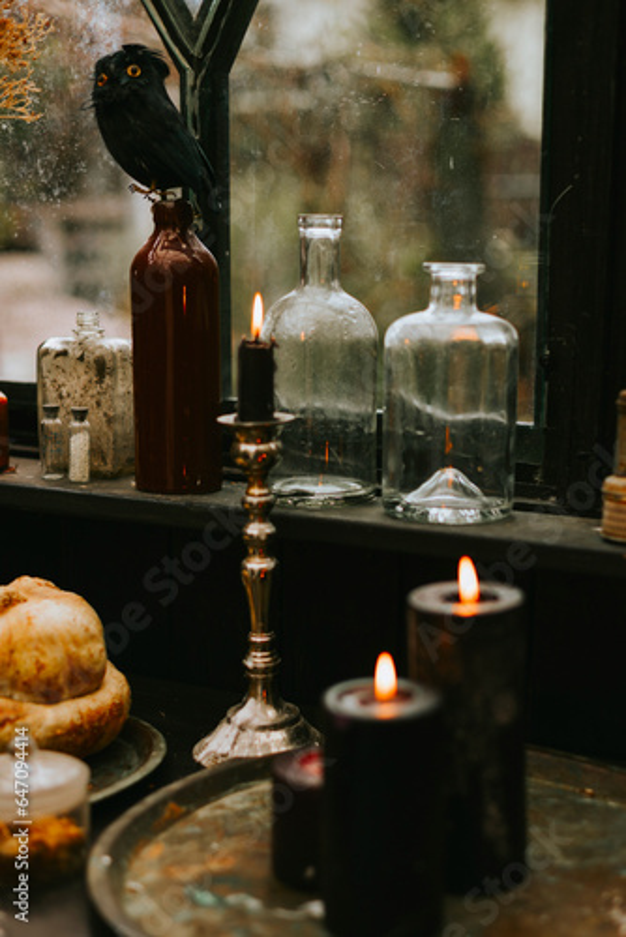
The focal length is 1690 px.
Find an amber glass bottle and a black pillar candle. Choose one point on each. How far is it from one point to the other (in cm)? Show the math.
Amber glass bottle: at (177, 356), depth ≈ 135.1 cm
Black pillar candle: at (476, 720), depth ≈ 103.4 cm
Offset across the image ≈ 32.1 cm
Depth offset = 135.1 - 103.4 = 31.7 cm
Distance = √(offset across the image² + depth offset²) = √(32.1² + 31.7²) = 45.1 cm
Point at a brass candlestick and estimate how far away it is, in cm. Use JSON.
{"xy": [257, 580], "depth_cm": 126.9}
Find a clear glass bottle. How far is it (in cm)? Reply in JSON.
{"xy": [325, 377], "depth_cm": 137.2}
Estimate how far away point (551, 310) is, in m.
1.315
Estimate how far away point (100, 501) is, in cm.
140.9
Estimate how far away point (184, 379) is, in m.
1.357
